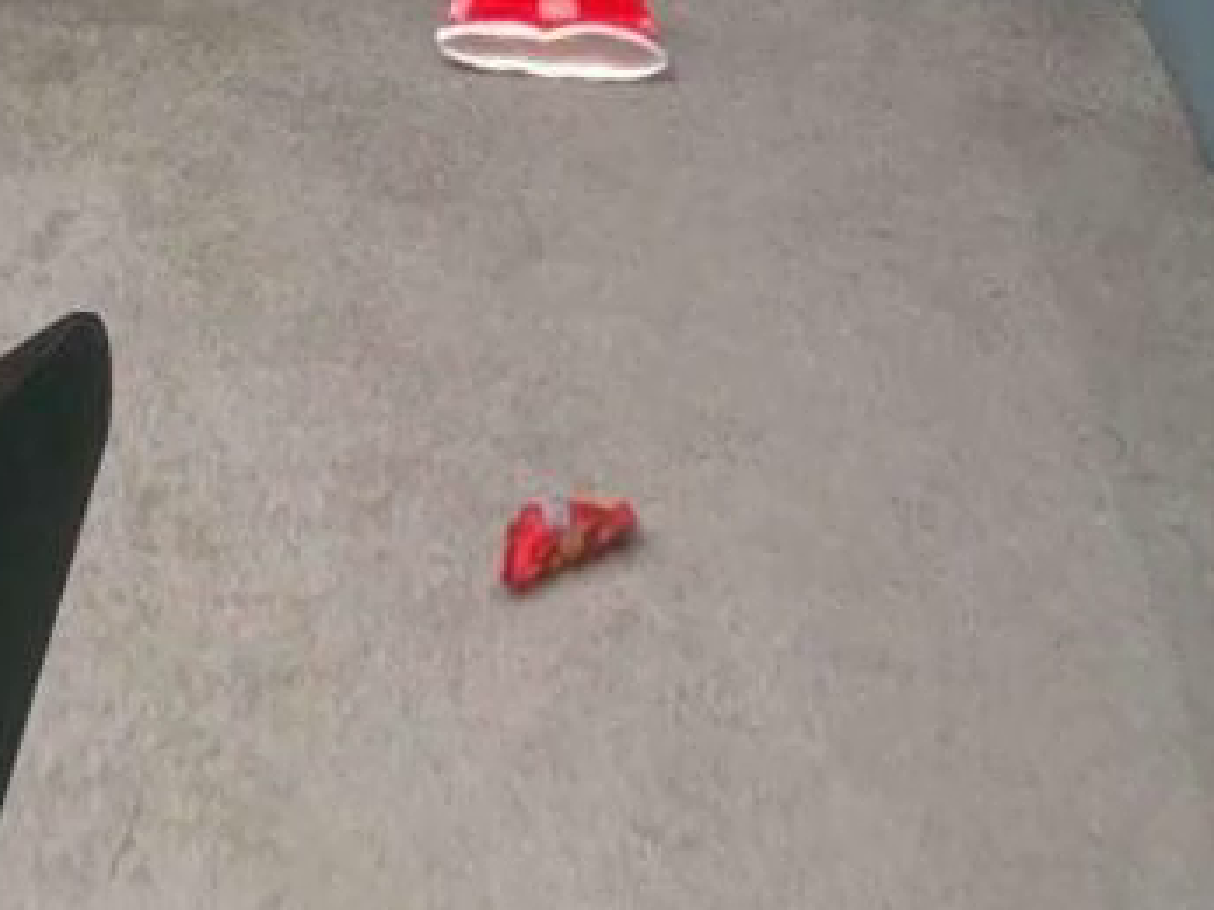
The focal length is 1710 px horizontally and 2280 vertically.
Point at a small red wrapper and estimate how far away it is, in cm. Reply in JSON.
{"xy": [554, 533], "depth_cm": 76.6}
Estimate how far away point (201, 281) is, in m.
0.921
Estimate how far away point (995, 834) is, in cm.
66.0
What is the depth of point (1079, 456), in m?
0.863
